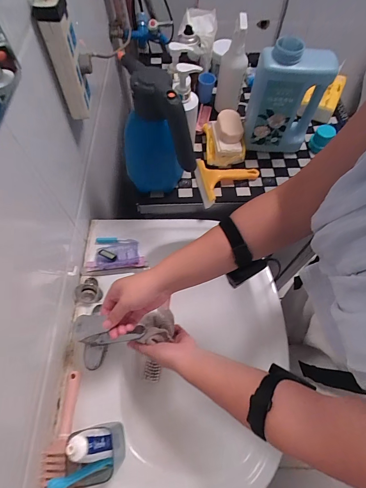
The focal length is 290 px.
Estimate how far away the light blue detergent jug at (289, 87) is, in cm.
67.9
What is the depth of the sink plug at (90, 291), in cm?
63.8
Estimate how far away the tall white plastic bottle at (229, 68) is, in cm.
74.4
